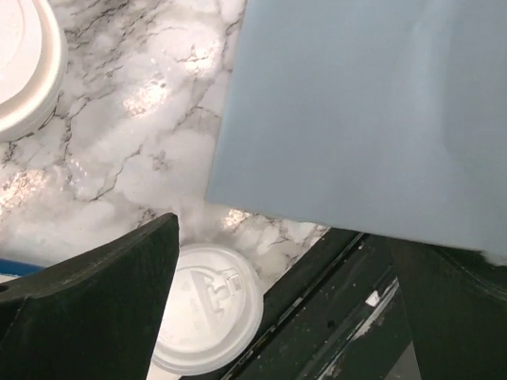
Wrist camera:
For alignment with the round white sip lid seen at column 215, row 308, what lateral step should the arm take, in inches?

left by 2.3 inches

Can you tell how far the round white sip lid seen at column 215, row 308 is from the camera, in inches?

11.1 inches

